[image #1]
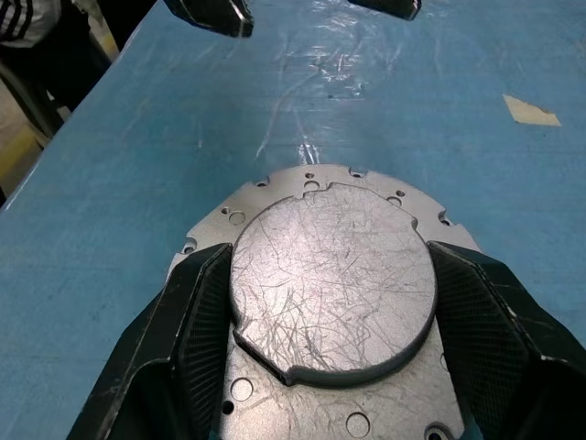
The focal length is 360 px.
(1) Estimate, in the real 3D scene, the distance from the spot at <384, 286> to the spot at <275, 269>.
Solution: 1.1 inches
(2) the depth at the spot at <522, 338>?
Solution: 2.4 inches
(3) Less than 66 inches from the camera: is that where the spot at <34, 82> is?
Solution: Yes
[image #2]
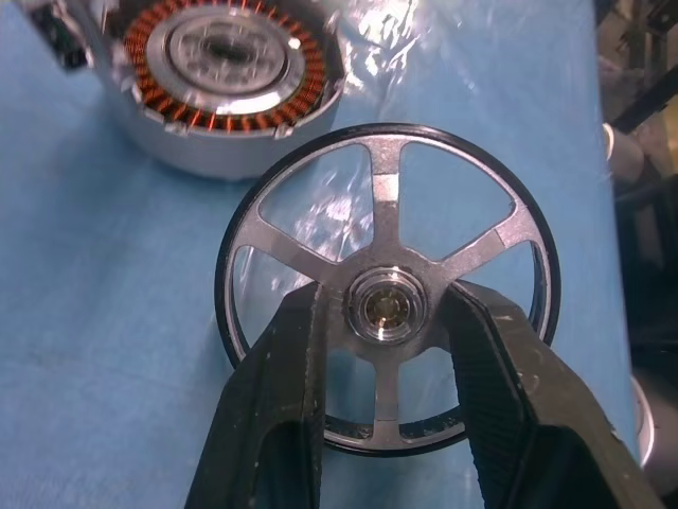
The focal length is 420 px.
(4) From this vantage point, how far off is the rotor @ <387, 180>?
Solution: 3.6 inches
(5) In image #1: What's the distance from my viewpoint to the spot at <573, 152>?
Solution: 7.1 inches
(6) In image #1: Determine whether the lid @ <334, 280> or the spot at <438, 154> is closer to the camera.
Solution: The lid @ <334, 280>
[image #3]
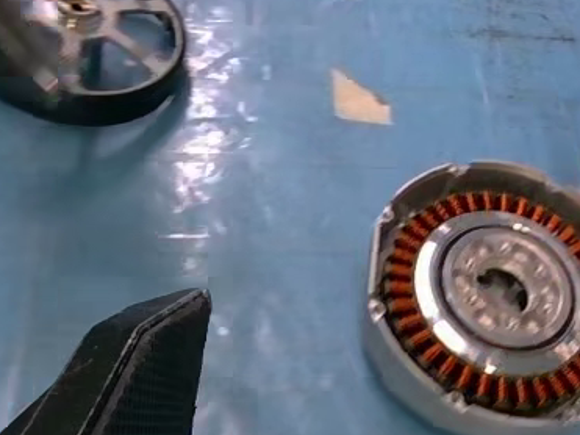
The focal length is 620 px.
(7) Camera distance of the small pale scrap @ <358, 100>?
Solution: 10.9 inches
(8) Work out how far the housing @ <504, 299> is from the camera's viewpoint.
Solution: 7.5 inches
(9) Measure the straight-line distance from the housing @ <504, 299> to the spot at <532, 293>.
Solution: 0.4 inches
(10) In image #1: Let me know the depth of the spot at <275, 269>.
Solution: 3.6 inches
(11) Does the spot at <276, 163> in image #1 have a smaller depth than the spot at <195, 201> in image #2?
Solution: No
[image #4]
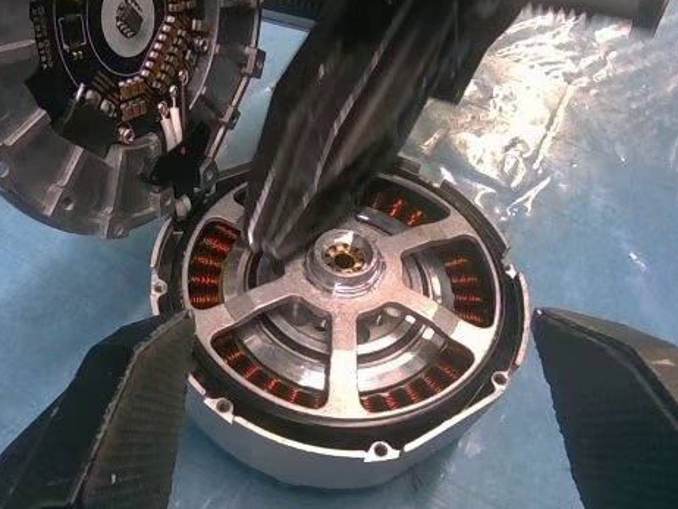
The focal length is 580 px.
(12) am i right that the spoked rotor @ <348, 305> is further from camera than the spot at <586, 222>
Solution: No
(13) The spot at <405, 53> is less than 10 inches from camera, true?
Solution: Yes
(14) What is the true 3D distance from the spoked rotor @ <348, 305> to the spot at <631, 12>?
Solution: 3.4 inches
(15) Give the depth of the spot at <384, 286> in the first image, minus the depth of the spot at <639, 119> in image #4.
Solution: -7.0 inches
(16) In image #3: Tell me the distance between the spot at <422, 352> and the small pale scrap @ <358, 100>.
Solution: 5.2 inches
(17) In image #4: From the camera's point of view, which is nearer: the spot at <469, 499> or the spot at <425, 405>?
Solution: The spot at <425, 405>
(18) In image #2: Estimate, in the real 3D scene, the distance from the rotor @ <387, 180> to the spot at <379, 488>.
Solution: 3.8 inches
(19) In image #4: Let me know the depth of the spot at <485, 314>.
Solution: 5.5 inches
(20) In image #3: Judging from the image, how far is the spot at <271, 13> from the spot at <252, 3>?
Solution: 0.4 inches
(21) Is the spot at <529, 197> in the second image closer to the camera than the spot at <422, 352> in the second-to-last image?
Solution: Yes
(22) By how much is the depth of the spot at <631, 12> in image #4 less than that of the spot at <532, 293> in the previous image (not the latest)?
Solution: 2.5 inches
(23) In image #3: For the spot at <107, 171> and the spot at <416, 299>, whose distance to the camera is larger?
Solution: The spot at <107, 171>
